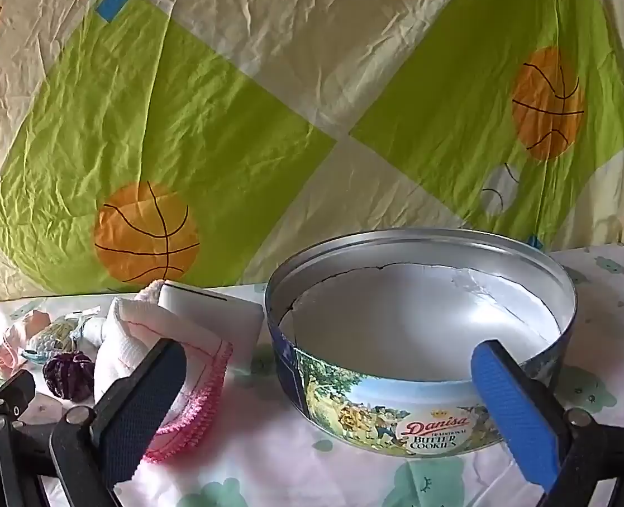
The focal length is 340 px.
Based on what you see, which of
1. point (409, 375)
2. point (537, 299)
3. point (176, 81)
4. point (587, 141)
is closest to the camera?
point (409, 375)

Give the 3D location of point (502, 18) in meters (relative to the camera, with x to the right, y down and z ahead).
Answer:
(0.244, -0.303, 0.316)

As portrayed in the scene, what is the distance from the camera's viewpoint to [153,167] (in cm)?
35.1

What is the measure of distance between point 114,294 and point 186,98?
28.9 centimetres

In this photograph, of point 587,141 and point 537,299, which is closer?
point 537,299

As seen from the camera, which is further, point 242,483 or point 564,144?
point 564,144

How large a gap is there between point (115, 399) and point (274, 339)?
0.16 meters

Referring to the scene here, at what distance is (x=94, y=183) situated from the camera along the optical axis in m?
0.35

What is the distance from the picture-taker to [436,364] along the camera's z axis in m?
0.26

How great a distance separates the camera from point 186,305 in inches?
9.87

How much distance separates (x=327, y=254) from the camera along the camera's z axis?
38.0cm

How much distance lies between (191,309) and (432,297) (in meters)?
0.25

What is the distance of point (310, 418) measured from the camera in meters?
0.22

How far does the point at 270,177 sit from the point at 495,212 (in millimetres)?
297

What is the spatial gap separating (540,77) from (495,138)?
0.390 ft

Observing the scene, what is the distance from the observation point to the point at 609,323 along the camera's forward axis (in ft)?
0.81

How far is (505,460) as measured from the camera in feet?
0.52

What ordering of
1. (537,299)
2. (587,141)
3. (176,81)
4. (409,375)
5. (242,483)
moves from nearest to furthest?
(242,483) < (409,375) < (537,299) < (176,81) < (587,141)

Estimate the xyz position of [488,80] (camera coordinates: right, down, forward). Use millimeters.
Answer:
(222, -219, 353)

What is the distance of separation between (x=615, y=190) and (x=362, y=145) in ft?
1.35

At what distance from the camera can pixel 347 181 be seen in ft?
1.31

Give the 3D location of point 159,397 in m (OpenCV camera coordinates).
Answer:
(-0.046, 0.043, 0.090)
